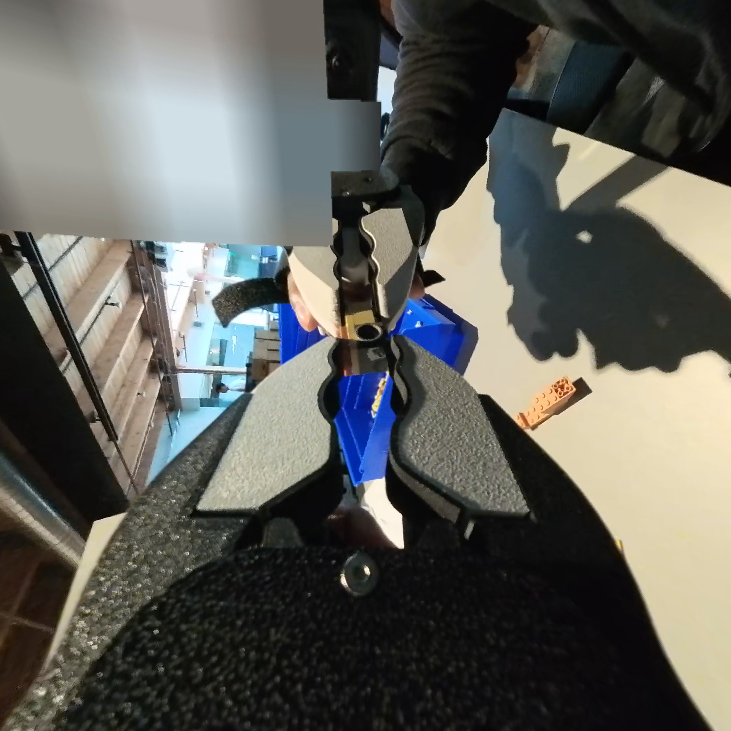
greater camera distance (the spot at pixel (x=682, y=132), the spot at pixel (x=475, y=493)): The spot at pixel (x=682, y=132)
viewer distance to the spot at pixel (x=402, y=579): 4.8 centimeters
the spot at pixel (x=728, y=238) depth: 19.4 centimeters
farther from viewpoint the spot at pixel (x=63, y=513) vs the spot at pixel (x=654, y=624): The spot at pixel (x=63, y=513)
